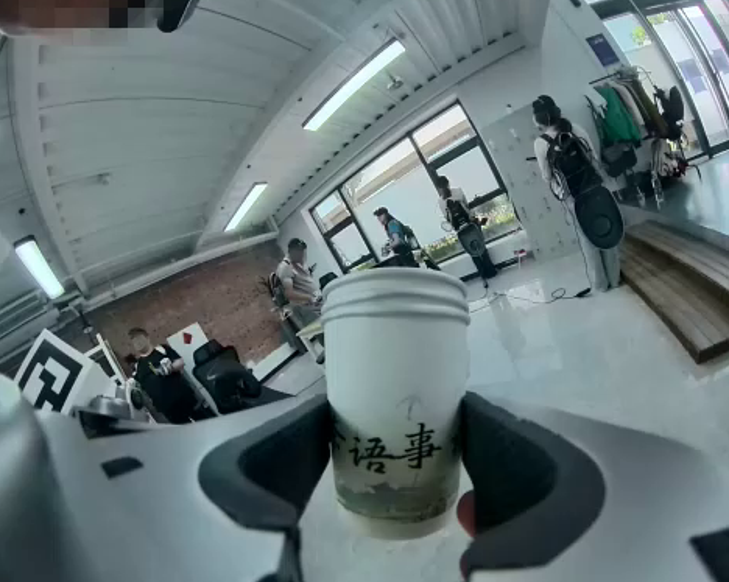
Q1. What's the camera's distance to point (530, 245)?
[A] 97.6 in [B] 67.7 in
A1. A

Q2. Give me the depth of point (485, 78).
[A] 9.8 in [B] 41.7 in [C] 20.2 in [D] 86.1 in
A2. D

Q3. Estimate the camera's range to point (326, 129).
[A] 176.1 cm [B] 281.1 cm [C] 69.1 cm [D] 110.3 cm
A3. B

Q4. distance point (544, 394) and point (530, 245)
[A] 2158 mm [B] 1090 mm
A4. A

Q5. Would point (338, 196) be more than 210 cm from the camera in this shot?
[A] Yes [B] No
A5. A

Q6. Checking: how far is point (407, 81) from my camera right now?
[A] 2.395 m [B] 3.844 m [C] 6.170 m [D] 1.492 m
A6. A

